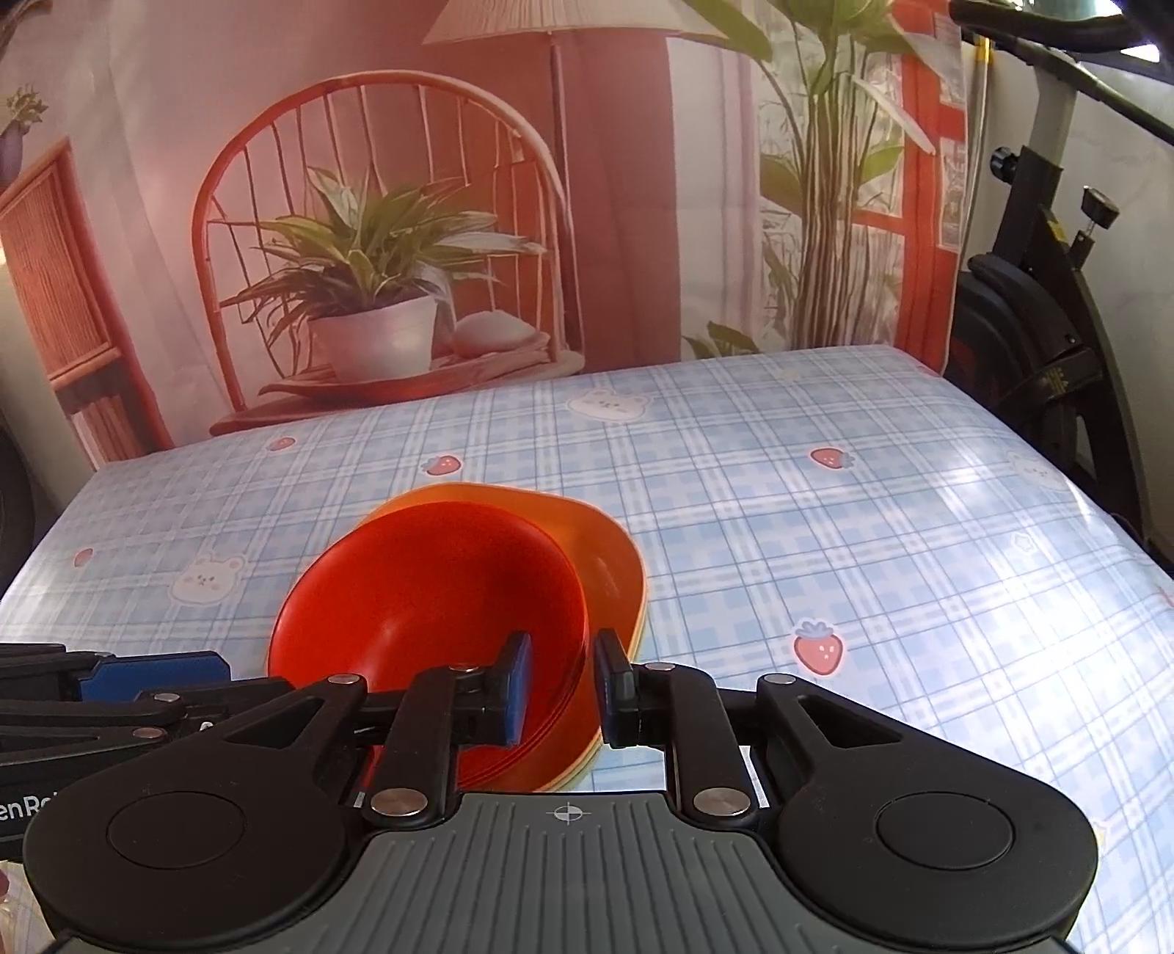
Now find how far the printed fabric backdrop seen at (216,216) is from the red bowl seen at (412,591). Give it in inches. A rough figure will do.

20 in

